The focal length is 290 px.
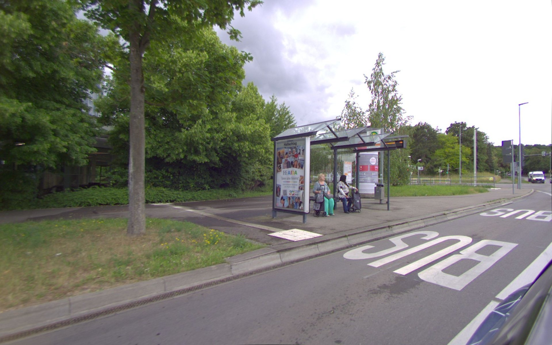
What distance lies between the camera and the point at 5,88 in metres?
9.60

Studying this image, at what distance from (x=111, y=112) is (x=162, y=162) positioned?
3.44m

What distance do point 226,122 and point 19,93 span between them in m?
8.47

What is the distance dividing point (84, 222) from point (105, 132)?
34.7ft

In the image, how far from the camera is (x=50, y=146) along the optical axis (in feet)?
32.2

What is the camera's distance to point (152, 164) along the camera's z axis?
1525cm

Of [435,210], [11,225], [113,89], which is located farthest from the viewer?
[435,210]

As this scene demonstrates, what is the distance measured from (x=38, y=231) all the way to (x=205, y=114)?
32.5 feet

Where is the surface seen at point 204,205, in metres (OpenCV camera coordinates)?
(-2.86, 1.50, 12.06)

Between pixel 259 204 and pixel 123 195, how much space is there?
20.6ft

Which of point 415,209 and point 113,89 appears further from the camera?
point 415,209

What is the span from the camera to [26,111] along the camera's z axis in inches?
353

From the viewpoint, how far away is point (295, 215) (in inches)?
353

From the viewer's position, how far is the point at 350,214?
9369 millimetres

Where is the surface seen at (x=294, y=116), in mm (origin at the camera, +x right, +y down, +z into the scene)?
(2559, -5753, 32237)

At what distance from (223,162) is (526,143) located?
29.0 m

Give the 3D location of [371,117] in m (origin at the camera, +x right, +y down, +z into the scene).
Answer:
(6.89, -3.44, 19.73)

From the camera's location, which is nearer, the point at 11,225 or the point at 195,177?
the point at 11,225

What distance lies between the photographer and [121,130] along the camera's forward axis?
52.5 ft

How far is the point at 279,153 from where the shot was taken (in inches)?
340

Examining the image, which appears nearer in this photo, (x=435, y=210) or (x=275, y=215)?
(x=275, y=215)

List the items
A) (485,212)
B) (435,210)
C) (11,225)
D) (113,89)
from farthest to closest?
(485,212), (435,210), (11,225), (113,89)

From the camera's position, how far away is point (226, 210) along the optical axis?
1046cm
